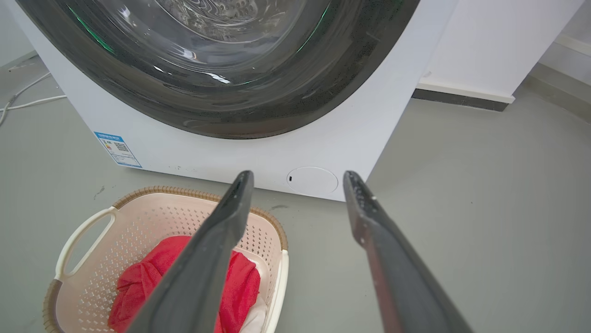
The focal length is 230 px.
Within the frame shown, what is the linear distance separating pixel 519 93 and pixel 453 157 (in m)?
0.760

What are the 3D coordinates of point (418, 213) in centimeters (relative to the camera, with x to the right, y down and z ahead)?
(32.6, 12.8, 58.3)

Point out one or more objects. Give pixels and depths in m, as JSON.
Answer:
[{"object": "laundry basket", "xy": [152, 217], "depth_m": 0.429}]

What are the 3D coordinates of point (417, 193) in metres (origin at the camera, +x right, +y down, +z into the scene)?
(0.347, 0.082, 0.628)

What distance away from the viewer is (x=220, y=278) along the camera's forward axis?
72mm

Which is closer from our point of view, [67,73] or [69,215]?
[67,73]

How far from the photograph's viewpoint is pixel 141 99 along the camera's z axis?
0.356m

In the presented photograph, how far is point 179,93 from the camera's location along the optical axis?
13.61 inches

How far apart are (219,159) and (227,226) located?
17.87 inches

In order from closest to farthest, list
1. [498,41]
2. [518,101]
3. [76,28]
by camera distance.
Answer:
[76,28]
[498,41]
[518,101]

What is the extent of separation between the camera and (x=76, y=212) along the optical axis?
524 mm

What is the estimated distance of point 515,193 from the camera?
64.4 cm

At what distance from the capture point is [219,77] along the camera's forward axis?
333 mm

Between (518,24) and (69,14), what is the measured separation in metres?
1.129

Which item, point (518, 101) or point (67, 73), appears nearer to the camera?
point (67, 73)

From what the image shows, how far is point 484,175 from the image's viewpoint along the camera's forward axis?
0.685 meters

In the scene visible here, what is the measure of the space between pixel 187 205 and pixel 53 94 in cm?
94.1

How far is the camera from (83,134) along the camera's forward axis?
2.337ft
